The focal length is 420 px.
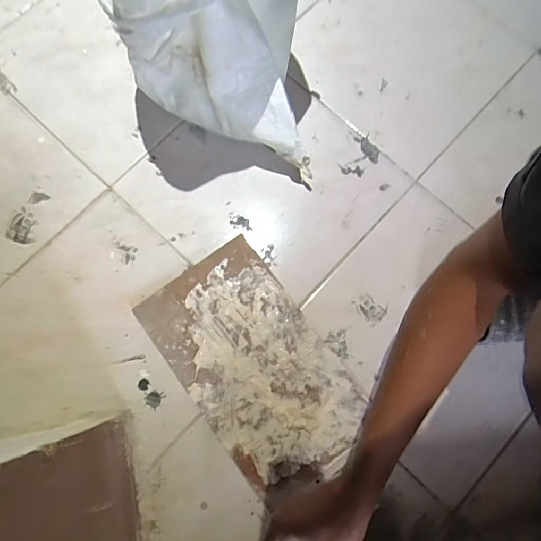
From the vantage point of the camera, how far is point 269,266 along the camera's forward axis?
569 millimetres

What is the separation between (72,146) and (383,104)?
0.462 metres

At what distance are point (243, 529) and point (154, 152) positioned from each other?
1.661 ft

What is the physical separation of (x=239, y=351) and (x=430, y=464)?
0.274 metres

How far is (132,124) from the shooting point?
2.020 ft

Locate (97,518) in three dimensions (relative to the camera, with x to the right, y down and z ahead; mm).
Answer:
(-163, 235, 398)

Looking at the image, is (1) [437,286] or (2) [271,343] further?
(2) [271,343]

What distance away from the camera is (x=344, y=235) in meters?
0.584

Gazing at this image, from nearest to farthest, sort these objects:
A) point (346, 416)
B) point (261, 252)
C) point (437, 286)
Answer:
point (437, 286) < point (346, 416) < point (261, 252)

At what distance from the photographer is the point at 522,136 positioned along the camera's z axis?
63.2 centimetres

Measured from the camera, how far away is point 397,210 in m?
0.594

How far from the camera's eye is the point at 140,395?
52.9 centimetres

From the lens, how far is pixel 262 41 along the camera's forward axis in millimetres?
491

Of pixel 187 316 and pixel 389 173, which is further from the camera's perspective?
pixel 389 173

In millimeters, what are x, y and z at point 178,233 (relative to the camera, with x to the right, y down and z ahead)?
(-125, -51, 574)

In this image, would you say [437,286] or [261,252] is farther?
[261,252]

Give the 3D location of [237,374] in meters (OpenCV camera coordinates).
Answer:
(-0.041, 0.130, 0.525)

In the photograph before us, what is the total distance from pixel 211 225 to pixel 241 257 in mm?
66

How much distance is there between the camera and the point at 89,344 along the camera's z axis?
0.540 metres

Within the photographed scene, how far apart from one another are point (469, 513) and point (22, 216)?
694mm

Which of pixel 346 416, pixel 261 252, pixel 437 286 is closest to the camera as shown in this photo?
pixel 437 286

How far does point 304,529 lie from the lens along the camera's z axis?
1.300 feet

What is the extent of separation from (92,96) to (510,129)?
2.072 ft
